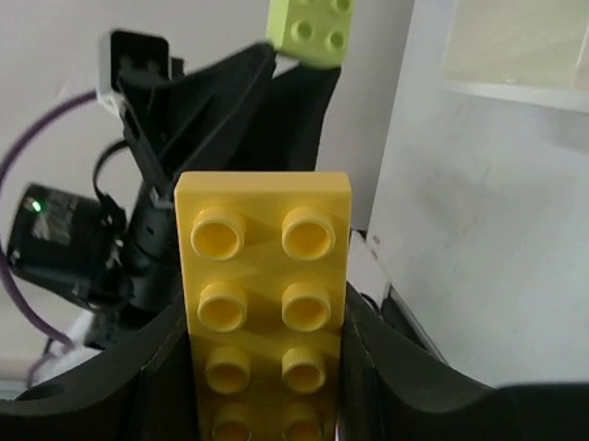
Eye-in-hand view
Reading the image from its top edge downward, does the long yellow lego near (264, 238) come before the light green brick near (310, 13)?
=> No
Which of the long yellow lego near (264, 238) or the light green brick near (310, 13) has the larger y coordinate if y increases downward in the image?
=> The long yellow lego
